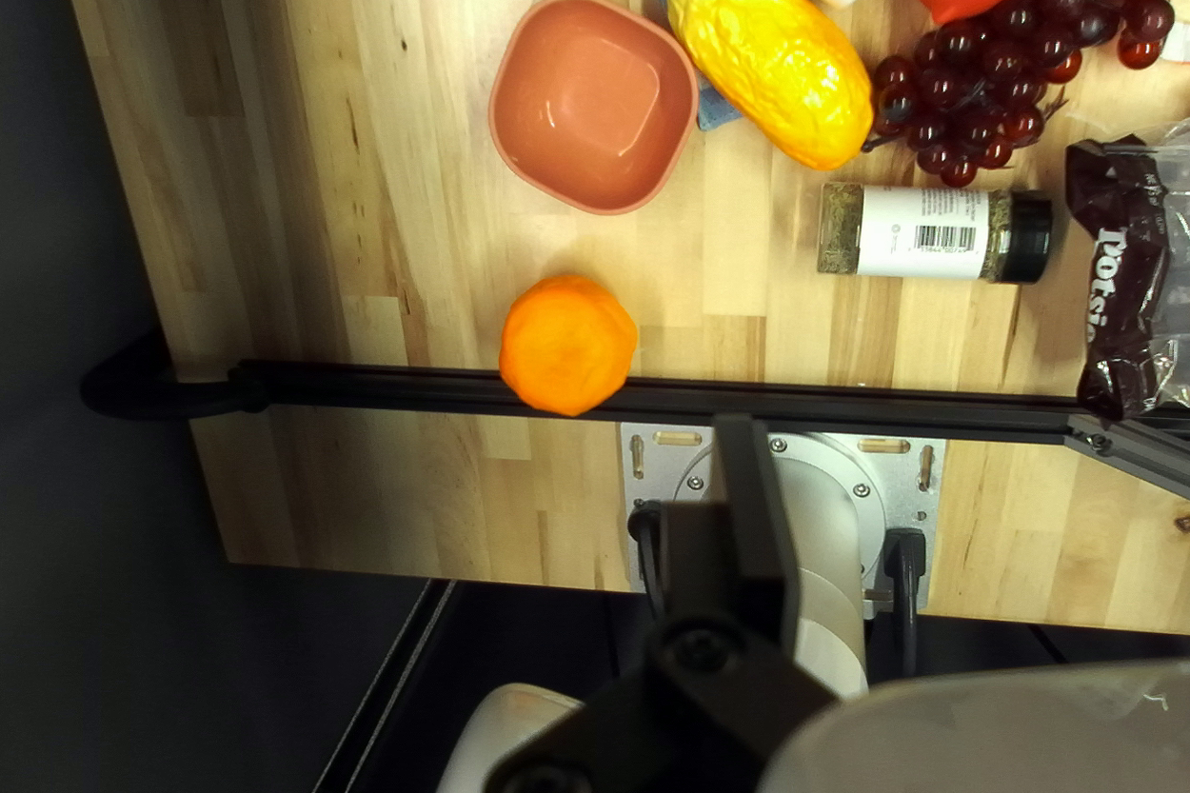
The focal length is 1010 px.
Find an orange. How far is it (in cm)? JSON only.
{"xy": [570, 328], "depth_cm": 51.7}
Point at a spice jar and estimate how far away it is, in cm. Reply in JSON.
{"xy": [900, 232], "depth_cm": 47.3}
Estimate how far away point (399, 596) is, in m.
1.06
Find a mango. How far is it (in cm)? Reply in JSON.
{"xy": [766, 47], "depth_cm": 43.8}
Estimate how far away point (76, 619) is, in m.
0.60
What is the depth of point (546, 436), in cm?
61.5
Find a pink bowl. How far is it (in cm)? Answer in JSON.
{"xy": [595, 96], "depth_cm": 49.7}
